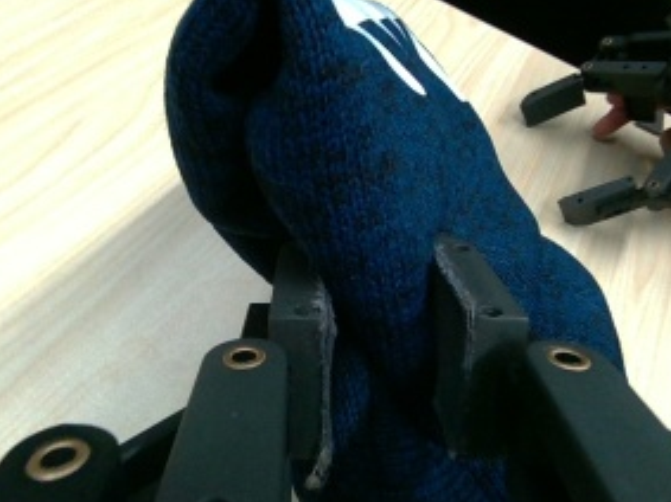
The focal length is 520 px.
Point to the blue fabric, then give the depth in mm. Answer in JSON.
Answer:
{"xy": [361, 138], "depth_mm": 83}

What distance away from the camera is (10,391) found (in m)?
0.191

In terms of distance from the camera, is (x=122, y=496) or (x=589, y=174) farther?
(x=589, y=174)

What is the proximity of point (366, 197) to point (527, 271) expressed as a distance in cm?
6.5

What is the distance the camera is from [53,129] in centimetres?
26.7

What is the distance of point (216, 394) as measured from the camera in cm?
6.4

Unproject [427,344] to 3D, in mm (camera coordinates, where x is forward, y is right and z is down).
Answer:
(92, 16, 17)

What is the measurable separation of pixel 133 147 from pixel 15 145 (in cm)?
5.7

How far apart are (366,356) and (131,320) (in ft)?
0.505

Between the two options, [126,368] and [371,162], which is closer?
[371,162]

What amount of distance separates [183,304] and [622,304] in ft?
0.762

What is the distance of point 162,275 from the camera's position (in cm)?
23.3

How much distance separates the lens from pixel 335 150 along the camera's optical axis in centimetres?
8.2

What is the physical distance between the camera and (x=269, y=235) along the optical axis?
0.113m

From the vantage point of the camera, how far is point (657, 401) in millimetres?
253

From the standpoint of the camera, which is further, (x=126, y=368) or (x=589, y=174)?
(x=589, y=174)

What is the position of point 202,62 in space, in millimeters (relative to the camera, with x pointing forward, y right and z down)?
(85, -22, -31)

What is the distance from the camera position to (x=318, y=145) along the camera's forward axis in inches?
3.23
